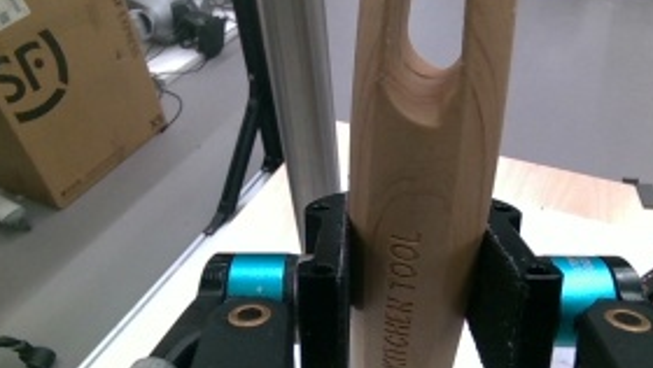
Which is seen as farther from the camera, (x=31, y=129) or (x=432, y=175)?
(x=31, y=129)

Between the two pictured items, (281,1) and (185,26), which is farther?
(185,26)

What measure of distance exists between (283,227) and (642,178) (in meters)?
1.366

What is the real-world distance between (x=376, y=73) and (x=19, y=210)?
67.96 inches

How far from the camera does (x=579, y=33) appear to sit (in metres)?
2.231

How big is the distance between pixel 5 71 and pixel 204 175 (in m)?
0.598

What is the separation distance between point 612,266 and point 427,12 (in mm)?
2603

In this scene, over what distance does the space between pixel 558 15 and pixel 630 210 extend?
213.0 cm

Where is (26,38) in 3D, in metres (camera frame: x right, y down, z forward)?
(-0.790, -0.384, 1.409)

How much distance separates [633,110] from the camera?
5.767 ft

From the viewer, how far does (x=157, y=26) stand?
7.533ft

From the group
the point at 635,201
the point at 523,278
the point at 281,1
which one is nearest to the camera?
the point at 523,278

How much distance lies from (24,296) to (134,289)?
0.953 ft

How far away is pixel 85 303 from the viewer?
1329mm

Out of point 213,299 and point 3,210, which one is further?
point 3,210

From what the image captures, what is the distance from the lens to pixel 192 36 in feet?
7.615

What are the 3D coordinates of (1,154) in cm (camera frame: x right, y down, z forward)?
(-96.4, -8.4, 156.9)

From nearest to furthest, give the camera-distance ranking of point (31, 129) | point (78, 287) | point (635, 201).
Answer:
point (635, 201) < point (78, 287) < point (31, 129)

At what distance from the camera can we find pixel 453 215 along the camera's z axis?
0.279 ft

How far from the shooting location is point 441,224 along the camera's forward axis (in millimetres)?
86

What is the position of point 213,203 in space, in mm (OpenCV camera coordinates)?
(-346, 63, 1587)

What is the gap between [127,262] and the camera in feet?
4.694

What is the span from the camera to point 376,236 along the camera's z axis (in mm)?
90
